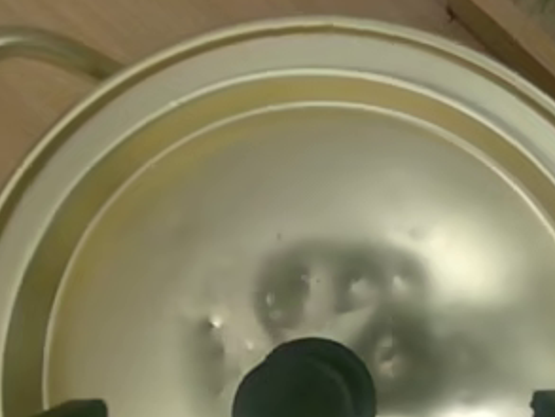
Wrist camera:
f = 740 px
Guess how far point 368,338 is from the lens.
6.4 in
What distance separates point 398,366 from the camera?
6.3 in
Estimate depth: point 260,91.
6.9 in
